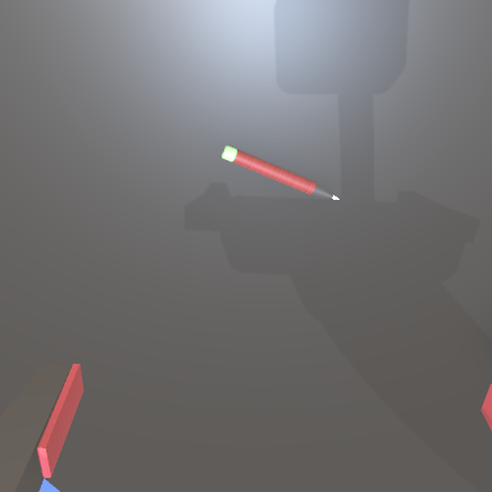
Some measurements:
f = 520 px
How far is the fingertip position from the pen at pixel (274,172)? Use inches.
The pen at pixel (274,172) is located 10.4 inches from the end effector's fingertips.
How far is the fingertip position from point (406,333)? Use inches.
Point (406,333) is located 14.6 inches from the end effector's fingertips.
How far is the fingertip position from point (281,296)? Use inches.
Point (281,296) is located 12.8 inches from the end effector's fingertips.
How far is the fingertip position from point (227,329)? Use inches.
Point (227,329) is located 13.7 inches from the end effector's fingertips.
